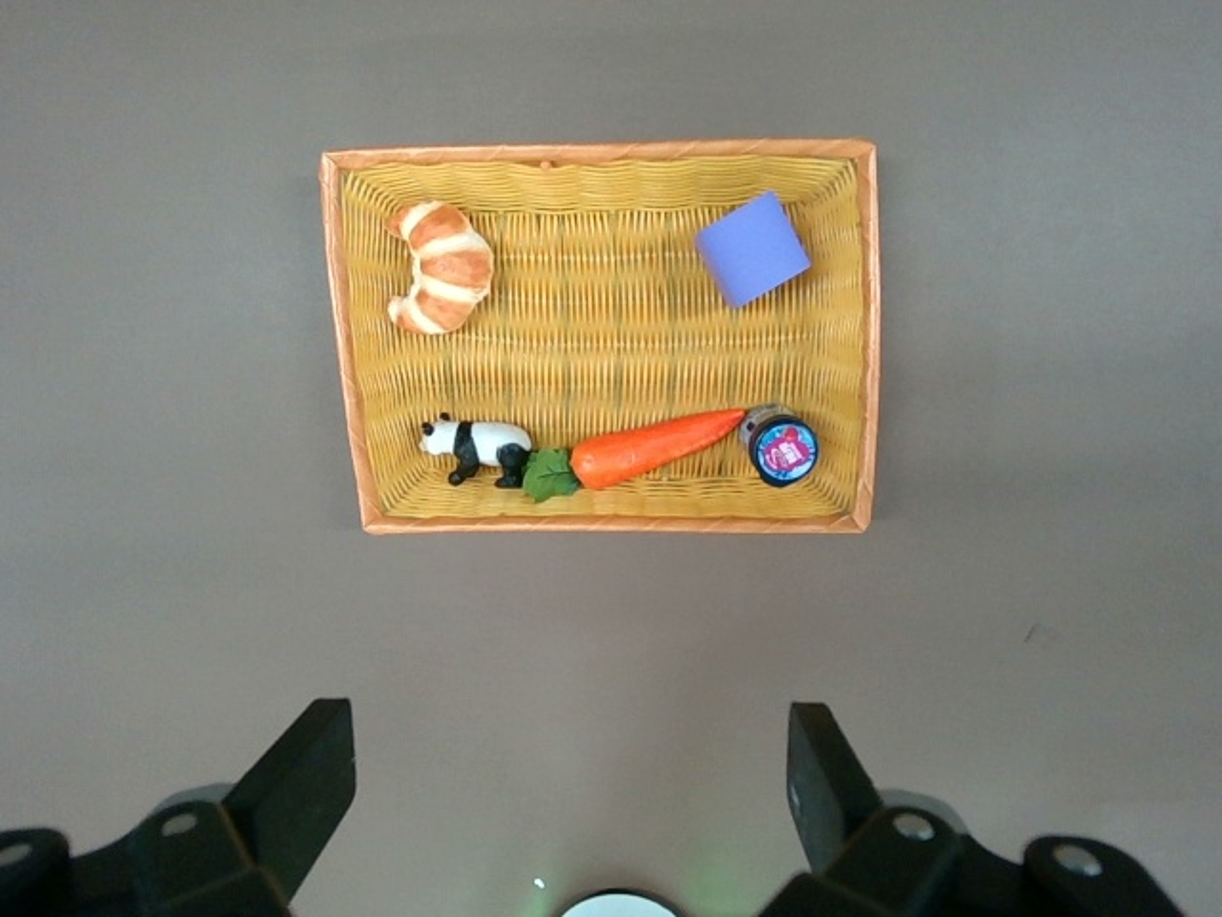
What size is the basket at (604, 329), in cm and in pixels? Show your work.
Physical span ≈ 39.7 cm
Edges: (338, 346), (879, 333)
Span in pixels = √((879 - 338)² + (346 - 333)²) = 541 px
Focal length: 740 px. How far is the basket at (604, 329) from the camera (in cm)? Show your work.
Depth = focal length × physical span / span in pixels = 740 × 39.7 / 541 = 54.3 cm
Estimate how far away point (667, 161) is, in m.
0.524
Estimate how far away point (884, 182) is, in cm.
57.3
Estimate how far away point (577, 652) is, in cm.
66.1
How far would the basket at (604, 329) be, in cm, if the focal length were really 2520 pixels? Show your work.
Depth = focal length × physical span / span in pixels = 2520 × 39.7 / 541 = 184.9 cm
